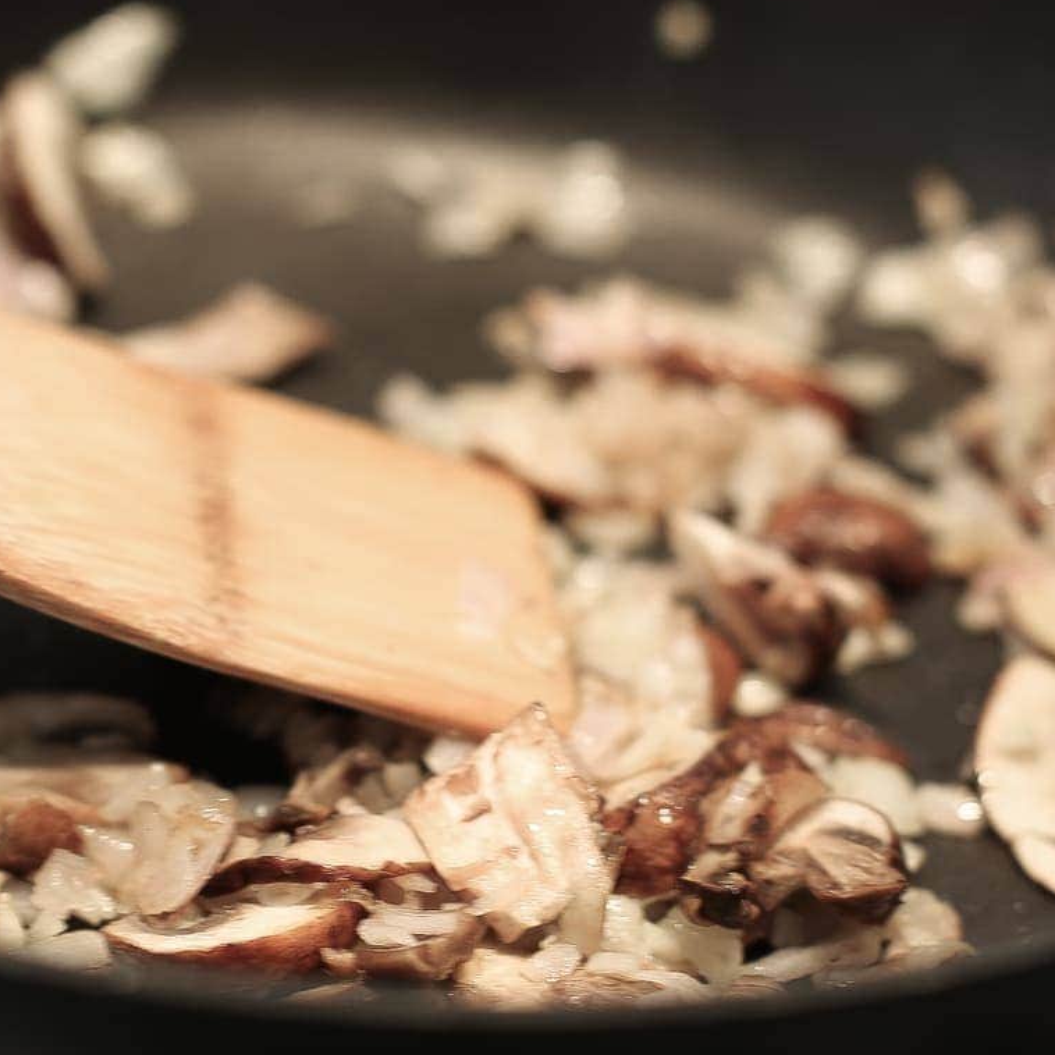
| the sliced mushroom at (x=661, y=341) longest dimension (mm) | 44 |
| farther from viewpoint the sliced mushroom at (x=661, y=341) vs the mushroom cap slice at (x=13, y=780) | sliced mushroom |
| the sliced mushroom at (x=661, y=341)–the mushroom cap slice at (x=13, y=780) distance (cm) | 10.7 |
